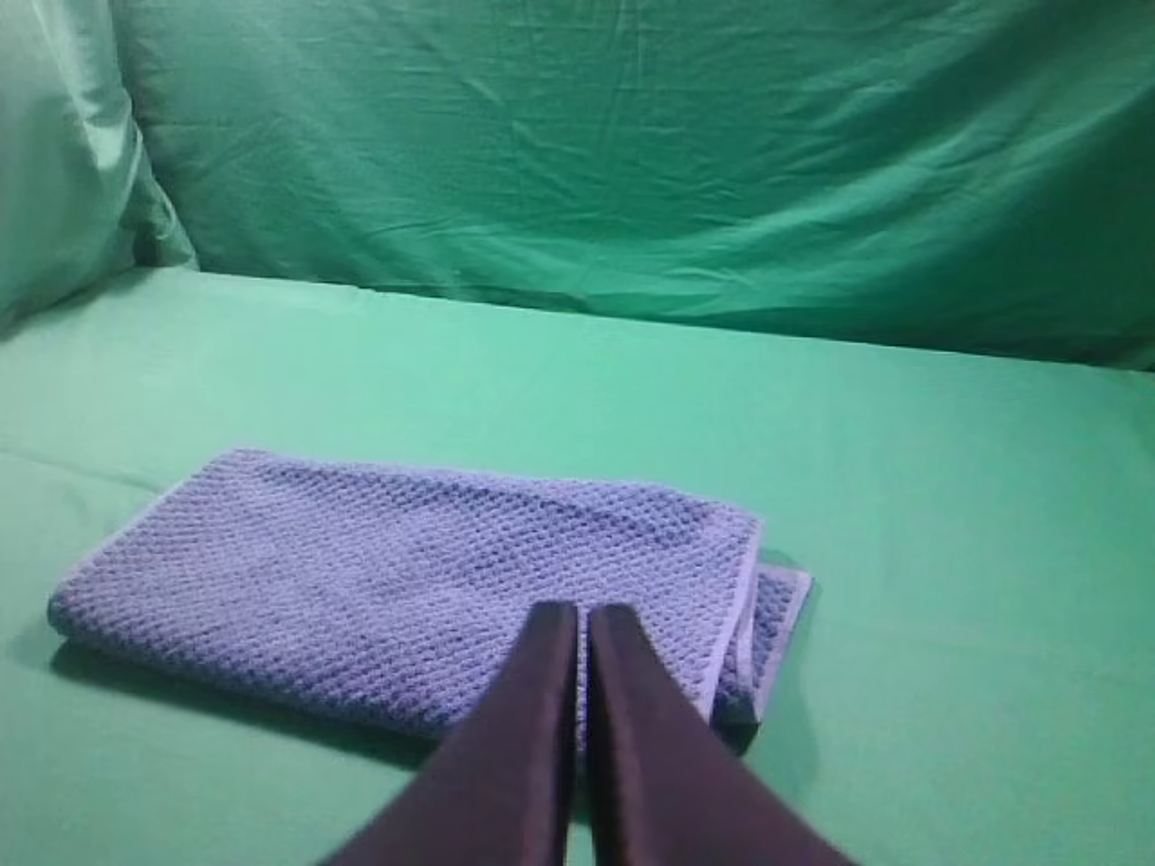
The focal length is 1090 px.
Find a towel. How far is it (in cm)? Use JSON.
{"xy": [347, 590], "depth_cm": 55.9}
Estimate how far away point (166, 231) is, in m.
1.063
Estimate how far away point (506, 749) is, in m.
0.081
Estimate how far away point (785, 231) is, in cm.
83.4
